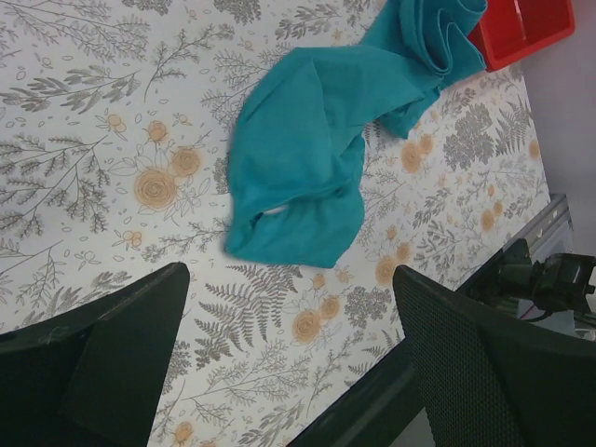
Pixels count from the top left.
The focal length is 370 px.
Along the gripper's pointing direction, would the fabric located at (296,155) lie beyond a 400 millimeters advance? Write 1 for yes and 0 for no. 0
How far is the fabric located at (296,155) displaced sideways from the gripper fingers? 6 millimeters right
